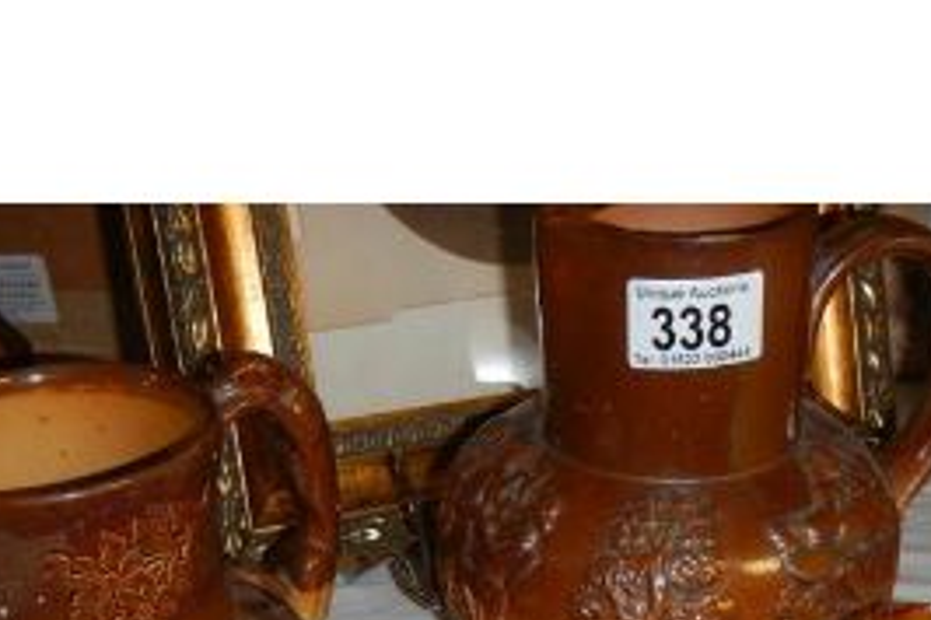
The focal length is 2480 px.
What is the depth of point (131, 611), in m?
0.744
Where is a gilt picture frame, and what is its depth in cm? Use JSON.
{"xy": [407, 436], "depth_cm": 93.9}
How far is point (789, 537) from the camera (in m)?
0.773
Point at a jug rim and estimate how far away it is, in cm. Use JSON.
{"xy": [36, 383], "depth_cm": 77.7}
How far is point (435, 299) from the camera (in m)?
0.931
